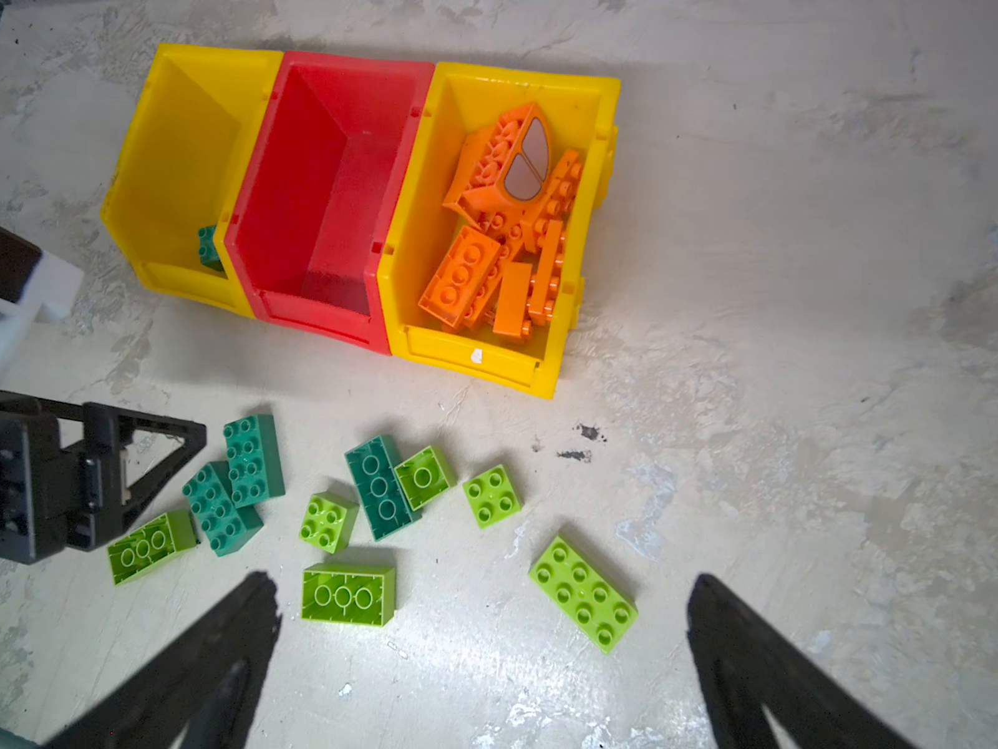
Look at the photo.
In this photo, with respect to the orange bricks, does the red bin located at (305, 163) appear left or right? left
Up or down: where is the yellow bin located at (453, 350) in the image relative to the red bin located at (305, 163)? down
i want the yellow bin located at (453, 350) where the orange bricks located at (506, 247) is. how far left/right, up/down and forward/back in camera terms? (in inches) right 1.5; up 2.8; forward 0.7
